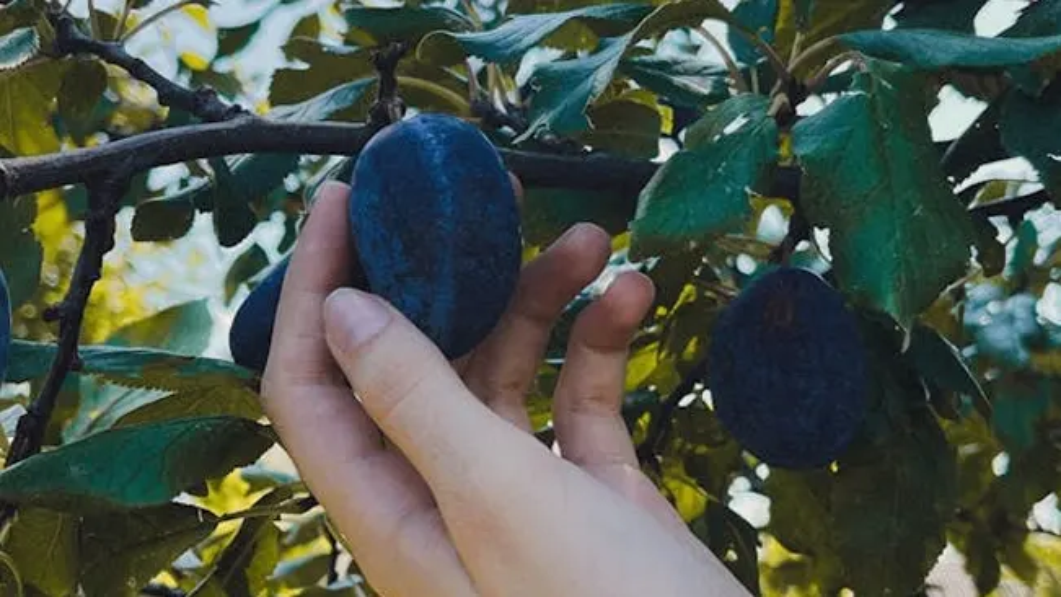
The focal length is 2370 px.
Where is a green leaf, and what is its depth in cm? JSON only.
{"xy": [884, 193], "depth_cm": 61.3}
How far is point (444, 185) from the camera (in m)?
0.597
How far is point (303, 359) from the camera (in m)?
0.613
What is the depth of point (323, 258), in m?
0.613
